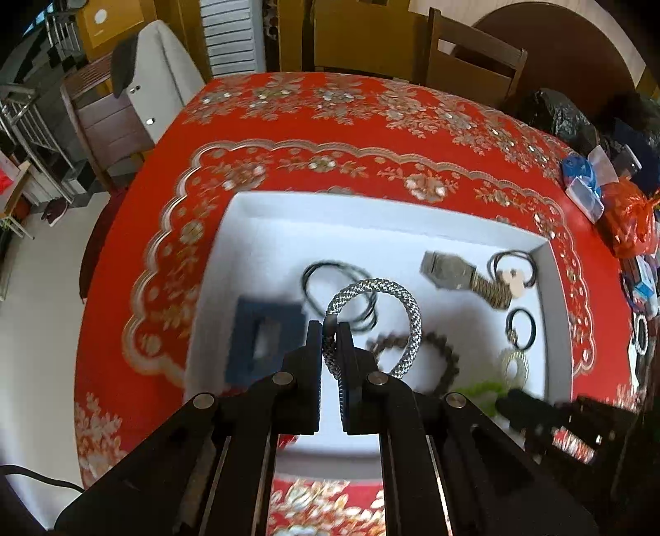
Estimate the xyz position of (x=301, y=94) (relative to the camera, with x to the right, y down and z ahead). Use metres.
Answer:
(-0.041, -0.279, 0.333)

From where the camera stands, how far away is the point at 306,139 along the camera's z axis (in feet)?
0.92

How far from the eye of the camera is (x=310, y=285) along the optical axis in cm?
20.4

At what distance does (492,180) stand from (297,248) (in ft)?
0.93

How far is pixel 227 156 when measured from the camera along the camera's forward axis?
0.870ft

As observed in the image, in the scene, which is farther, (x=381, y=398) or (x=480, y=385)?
(x=480, y=385)

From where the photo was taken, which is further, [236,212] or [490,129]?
[490,129]

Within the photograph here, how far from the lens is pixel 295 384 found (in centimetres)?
8.0

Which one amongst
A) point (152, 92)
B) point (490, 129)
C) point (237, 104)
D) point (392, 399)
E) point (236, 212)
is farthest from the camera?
point (152, 92)

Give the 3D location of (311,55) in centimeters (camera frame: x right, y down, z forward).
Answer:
(-5.4, -75.6, 65.7)

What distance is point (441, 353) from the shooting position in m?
0.18

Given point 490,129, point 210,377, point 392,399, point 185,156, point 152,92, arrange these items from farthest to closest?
point 152,92
point 490,129
point 185,156
point 210,377
point 392,399

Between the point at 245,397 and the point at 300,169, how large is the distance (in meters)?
0.24

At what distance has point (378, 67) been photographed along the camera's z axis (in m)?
0.64

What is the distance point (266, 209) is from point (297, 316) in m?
0.11

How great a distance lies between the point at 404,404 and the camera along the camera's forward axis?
0.220 feet

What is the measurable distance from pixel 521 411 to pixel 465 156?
0.32 meters

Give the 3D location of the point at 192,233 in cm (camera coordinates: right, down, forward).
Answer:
(-13.0, -3.5, 22.1)

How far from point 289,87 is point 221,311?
0.37m

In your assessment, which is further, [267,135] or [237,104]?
[237,104]

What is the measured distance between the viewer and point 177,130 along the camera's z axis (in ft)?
0.96

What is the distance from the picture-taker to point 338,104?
32.3cm

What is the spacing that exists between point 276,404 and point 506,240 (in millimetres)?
267
